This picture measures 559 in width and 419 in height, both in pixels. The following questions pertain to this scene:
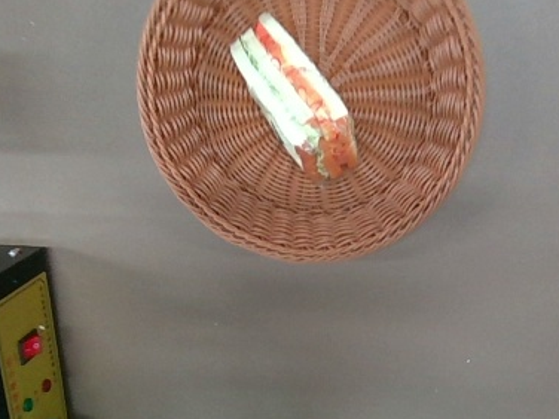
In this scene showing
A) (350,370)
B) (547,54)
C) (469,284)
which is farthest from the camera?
(350,370)

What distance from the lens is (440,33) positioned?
0.492 meters

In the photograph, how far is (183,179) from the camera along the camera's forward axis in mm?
530

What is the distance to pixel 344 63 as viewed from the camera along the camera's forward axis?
1.735 ft

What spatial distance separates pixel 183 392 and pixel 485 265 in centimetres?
36.2

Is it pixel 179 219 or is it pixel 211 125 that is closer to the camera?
pixel 211 125

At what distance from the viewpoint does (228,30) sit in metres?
0.538

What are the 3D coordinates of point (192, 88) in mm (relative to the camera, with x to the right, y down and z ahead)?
(-78, -109, 552)

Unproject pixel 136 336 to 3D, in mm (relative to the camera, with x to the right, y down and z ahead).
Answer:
(-155, 140, 641)

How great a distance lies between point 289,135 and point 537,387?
15.85 inches

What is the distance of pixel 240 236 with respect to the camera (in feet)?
1.753

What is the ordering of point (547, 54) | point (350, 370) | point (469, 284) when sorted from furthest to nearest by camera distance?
point (350, 370), point (469, 284), point (547, 54)

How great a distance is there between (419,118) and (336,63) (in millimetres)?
91

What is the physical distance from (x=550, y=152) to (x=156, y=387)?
0.488 meters

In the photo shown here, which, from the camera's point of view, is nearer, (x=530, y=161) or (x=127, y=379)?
(x=530, y=161)

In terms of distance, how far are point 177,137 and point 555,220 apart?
0.371 metres

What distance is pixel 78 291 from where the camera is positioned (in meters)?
0.637

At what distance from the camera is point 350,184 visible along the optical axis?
1.815 feet

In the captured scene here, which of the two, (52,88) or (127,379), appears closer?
(52,88)

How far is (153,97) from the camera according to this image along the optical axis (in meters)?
0.516

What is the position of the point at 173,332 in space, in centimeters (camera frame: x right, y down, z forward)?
(-11.4, 13.4, 63.4)

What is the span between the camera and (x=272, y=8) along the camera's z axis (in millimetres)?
528

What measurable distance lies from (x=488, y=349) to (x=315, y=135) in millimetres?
324
